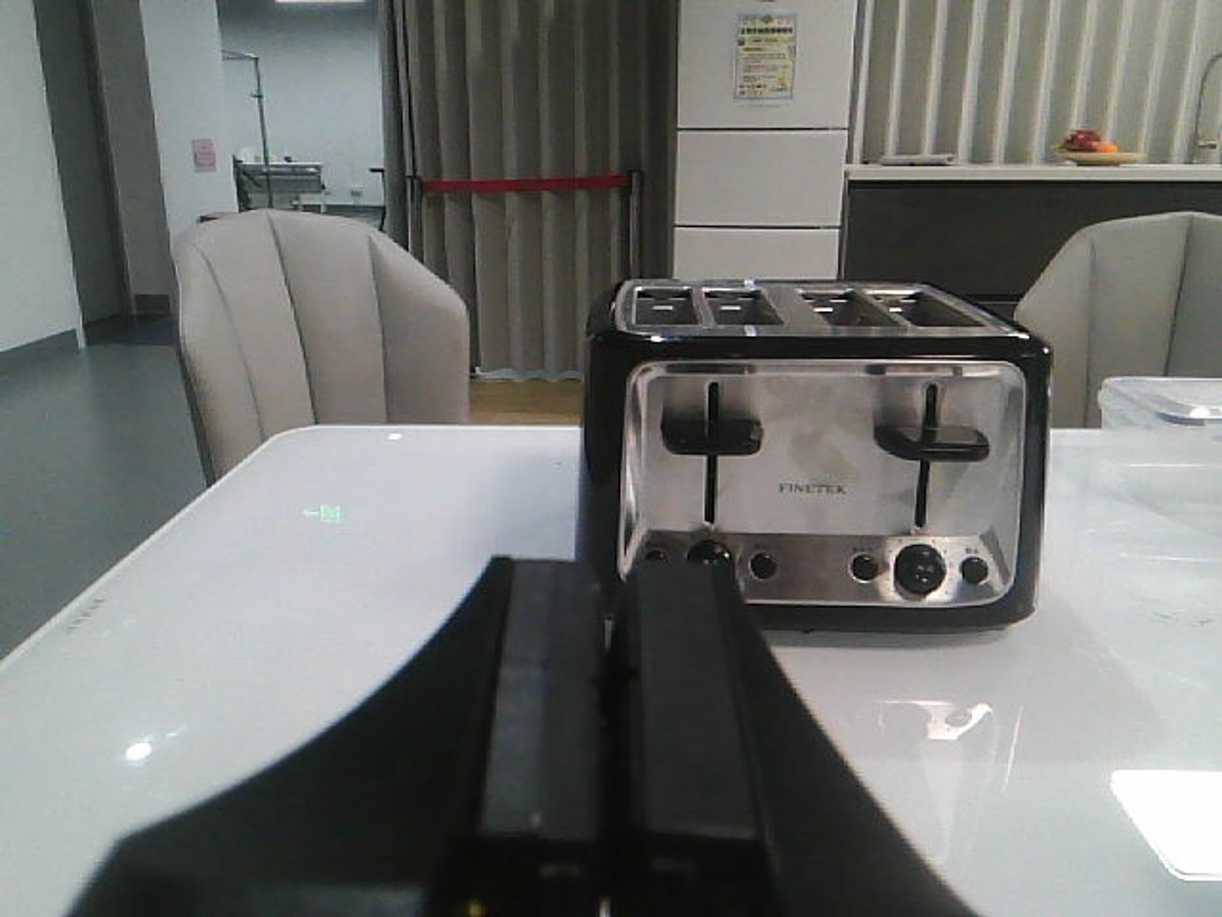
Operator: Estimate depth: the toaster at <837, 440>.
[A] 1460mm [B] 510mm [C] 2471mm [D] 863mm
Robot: [B]
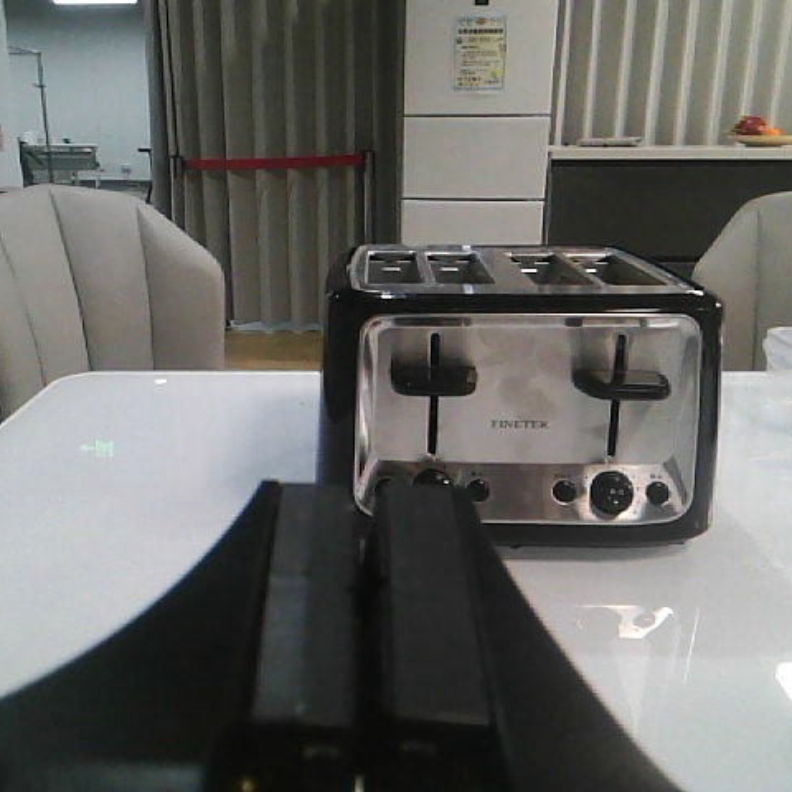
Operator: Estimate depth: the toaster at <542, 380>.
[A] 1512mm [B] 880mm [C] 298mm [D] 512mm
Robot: [D]
